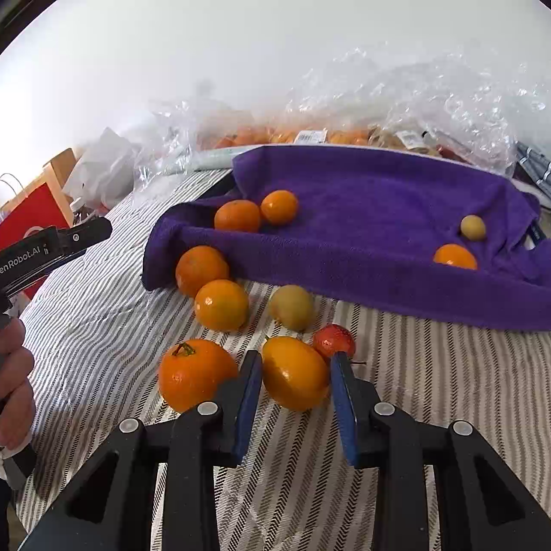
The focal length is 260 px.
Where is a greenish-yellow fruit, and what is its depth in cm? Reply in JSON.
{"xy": [291, 307], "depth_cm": 15.0}
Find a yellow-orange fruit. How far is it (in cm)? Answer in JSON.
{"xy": [294, 372], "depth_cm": 10.4}
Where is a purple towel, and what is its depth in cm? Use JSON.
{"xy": [378, 202], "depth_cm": 24.8}
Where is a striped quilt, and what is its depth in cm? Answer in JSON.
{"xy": [485, 411], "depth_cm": 10.7}
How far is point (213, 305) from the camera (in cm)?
15.1
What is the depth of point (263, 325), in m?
0.168
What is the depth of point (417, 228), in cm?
21.2
